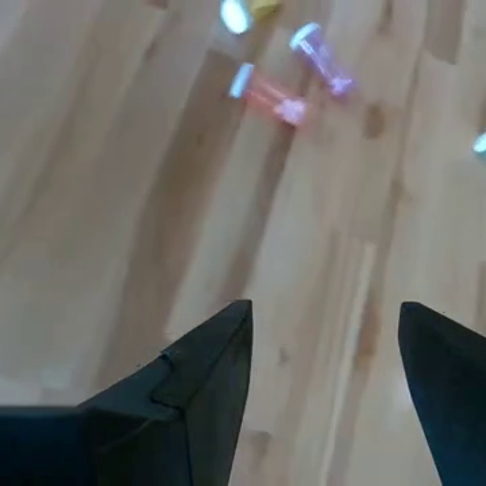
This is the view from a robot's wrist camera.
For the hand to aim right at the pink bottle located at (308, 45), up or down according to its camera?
Up.
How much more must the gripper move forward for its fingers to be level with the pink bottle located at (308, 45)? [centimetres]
30.6 cm.
